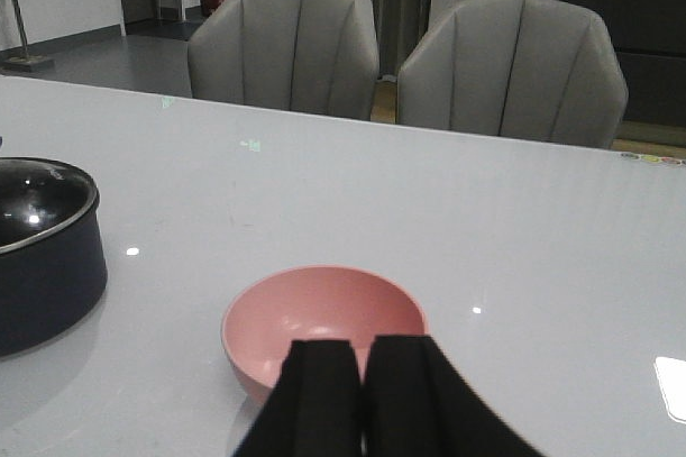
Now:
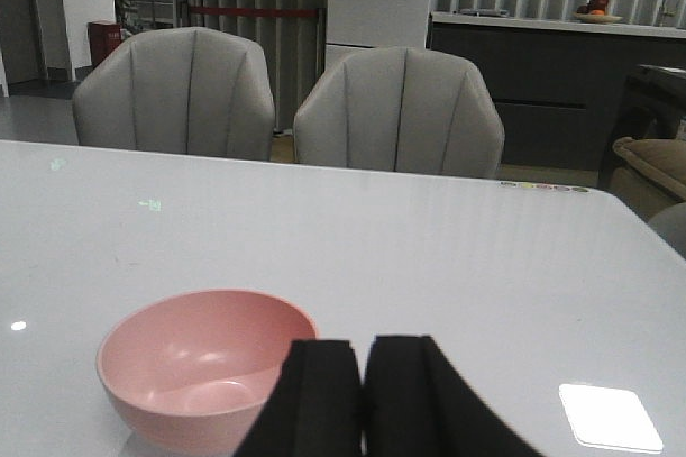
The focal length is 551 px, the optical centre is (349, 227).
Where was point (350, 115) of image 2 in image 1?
[457, 69]
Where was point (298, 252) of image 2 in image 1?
[400, 222]
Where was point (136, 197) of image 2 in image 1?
[247, 155]
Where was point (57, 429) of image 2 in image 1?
[183, 384]
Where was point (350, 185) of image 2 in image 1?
[455, 151]
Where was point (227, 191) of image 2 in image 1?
[332, 153]
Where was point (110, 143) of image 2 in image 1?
[220, 92]
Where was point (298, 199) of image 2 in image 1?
[401, 164]
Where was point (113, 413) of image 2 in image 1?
[231, 374]
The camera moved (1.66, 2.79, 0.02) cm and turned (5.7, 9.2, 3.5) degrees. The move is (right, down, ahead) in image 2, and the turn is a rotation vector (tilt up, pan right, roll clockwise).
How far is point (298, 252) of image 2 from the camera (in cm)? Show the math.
Match in image 1: (400, 222)
Lens distortion: small
With the camera's turn undone = (400, 222) rotated by (-5.7, -9.2, -3.5) degrees = (313, 277)
Disparity in y = 277 - 252 = 25 px
Pixels from centre = 277 - 227 = 50 px
Depth = (focal length × move down - pixels from centre × move ahead) / disparity = (551 × 2.79 - 50 × 0.02) / 25 = (1537.29 - 1) / 25 = 1536.29 / 25 = 61.5 cm
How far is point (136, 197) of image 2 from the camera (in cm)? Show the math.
Match in image 1: (247, 155)
Lens distortion: small
With the camera's turn undone = (247, 155) rotated by (-5.7, -9.2, -3.5) degrees = (150, 218)
Disparity in y = 218 - 197 = 21 px
Pixels from centre = 218 - 227 = -9 px
Depth = (focal length × move down - pixels from centre × move ahead) / disparity = (551 × 2.79 - (-9) × 0.02) / 21 = (1537.29 - (-0.18)) / 21 = 1537.47 / 21 = 73.2 cm
